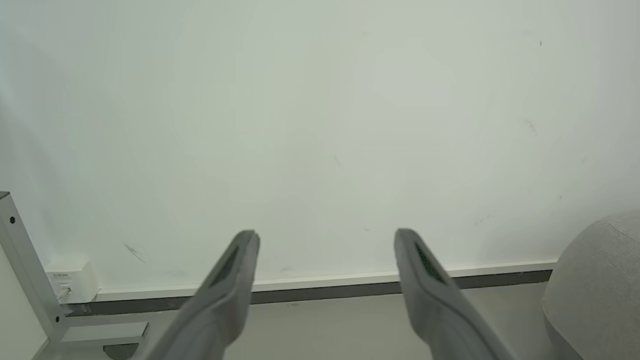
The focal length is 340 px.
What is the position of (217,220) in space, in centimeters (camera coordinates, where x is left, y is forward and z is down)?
(22.9, 74.8, 9.1)

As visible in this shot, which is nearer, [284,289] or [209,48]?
[209,48]

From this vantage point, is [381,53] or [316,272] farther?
[316,272]

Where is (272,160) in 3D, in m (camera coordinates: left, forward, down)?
(0.098, 0.713, -0.041)

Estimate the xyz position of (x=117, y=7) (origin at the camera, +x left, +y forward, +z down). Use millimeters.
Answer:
(347, 591, -296)

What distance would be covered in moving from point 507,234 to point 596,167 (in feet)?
0.838

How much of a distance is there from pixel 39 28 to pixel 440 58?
0.727 m

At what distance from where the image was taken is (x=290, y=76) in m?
0.659

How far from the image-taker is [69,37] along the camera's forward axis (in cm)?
59.8

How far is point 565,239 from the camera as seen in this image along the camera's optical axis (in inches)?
34.13

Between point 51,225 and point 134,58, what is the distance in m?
0.417

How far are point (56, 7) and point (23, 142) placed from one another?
266 mm

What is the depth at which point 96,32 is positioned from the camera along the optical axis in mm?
600

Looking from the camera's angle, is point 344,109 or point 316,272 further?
point 316,272

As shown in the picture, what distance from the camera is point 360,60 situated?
662mm

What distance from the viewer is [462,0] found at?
0.642m

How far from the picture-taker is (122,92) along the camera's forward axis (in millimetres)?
638

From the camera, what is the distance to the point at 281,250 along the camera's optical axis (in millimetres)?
792

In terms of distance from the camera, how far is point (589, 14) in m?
0.669

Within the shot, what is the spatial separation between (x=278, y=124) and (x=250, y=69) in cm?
11.3

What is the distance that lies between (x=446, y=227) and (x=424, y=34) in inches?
17.17
